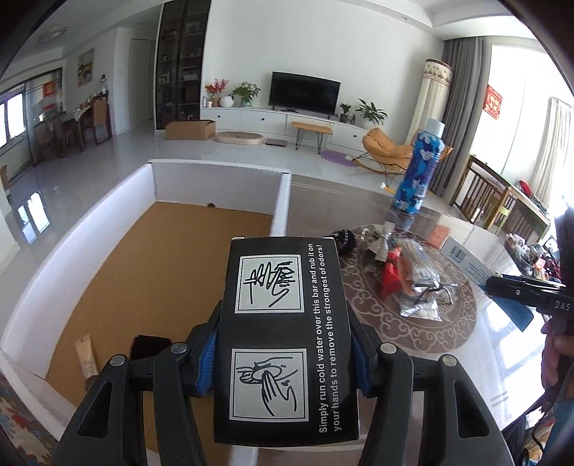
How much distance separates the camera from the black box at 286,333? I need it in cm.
8.4
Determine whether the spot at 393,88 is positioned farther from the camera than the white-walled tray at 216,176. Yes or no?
Yes.
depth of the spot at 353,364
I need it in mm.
75
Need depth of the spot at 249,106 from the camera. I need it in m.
2.494
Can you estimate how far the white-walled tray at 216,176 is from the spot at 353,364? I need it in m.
0.406
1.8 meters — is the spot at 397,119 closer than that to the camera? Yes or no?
No.
